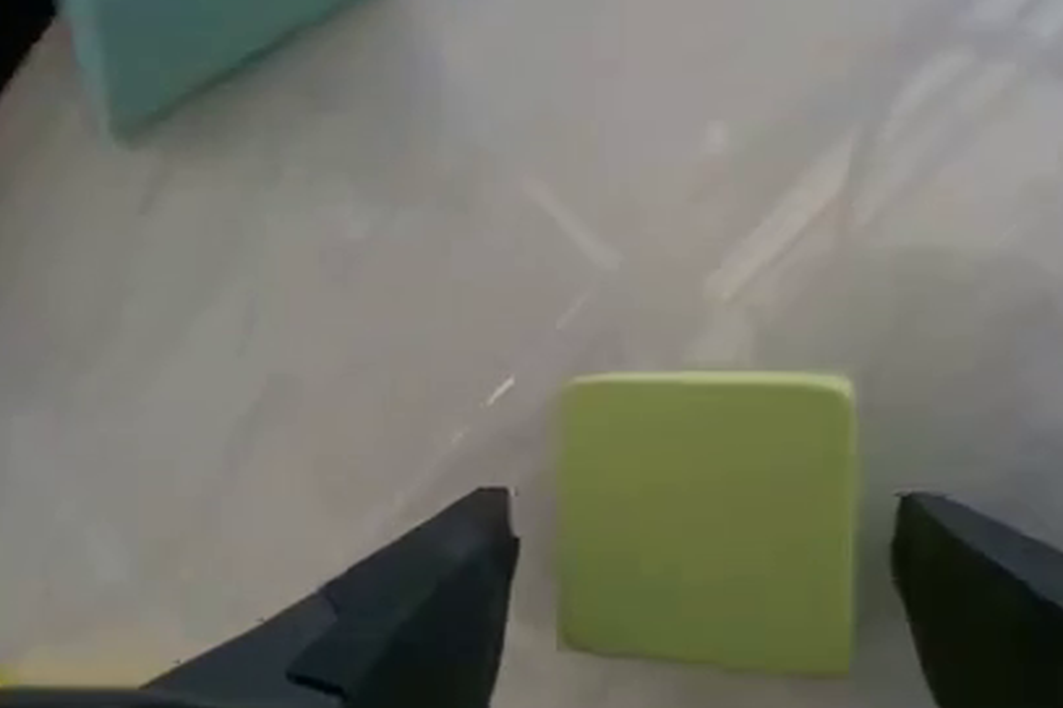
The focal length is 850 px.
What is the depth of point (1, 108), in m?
0.146
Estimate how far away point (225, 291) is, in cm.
13.5
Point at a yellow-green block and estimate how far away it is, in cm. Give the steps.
Position in the image: (706, 461)
Opposite edges: (560, 522), (855, 522)
Size in the image = 855 - 560 = 295 px
Physical size ~ 3.0 cm
Distance = focal length * physical size / size in the image = 850 * 3.0 / 295 = 8.6 cm
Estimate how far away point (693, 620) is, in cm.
8.8
